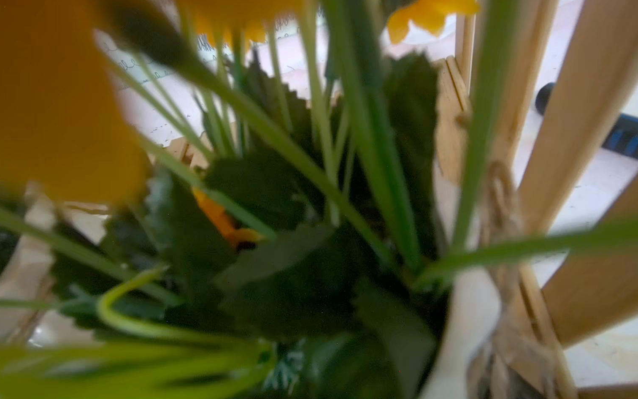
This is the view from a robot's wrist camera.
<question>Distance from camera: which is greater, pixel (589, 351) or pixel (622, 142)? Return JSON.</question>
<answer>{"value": "pixel (622, 142)"}</answer>
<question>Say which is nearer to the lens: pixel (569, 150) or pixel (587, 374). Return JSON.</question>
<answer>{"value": "pixel (569, 150)"}</answer>
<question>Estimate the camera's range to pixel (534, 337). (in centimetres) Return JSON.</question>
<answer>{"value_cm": 10.3}</answer>
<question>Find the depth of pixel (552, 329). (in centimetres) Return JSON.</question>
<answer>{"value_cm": 10.1}</answer>
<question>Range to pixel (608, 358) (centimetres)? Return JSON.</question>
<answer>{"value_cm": 10.4}</answer>
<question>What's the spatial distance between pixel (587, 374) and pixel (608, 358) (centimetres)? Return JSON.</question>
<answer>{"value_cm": 1.1}</answer>
